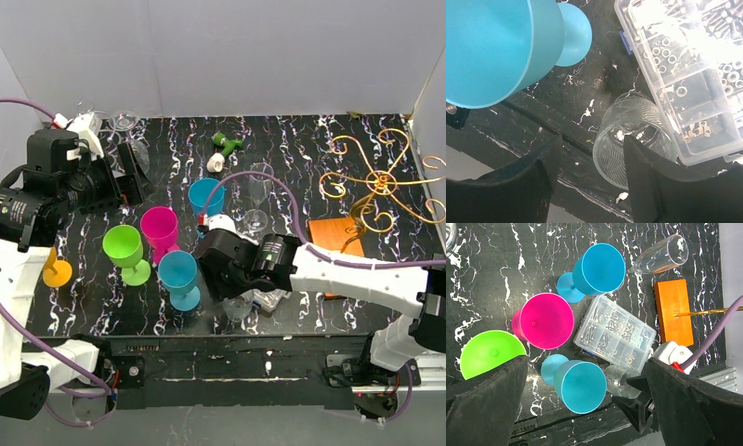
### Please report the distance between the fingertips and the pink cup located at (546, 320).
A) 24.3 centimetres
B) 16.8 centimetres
A

